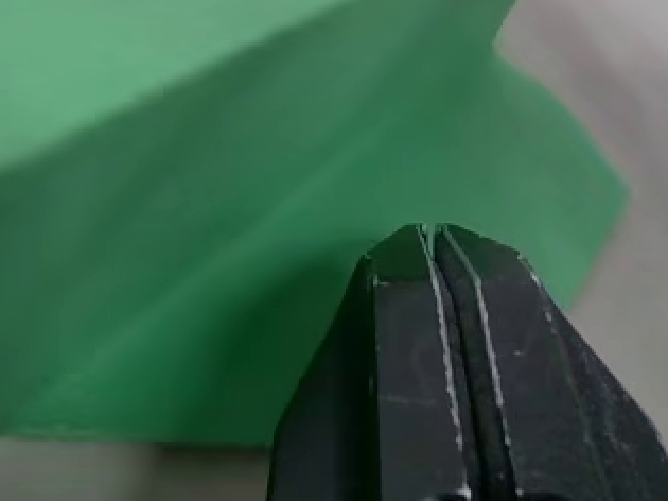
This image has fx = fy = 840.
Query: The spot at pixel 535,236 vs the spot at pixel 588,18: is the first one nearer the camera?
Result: Yes.
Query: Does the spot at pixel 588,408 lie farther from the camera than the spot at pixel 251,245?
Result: No.
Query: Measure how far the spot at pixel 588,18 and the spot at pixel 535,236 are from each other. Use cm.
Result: Roughly 7.3cm.
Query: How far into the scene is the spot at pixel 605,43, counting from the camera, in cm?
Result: Roughly 17.1cm.
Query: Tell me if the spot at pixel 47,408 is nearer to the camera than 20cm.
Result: Yes.
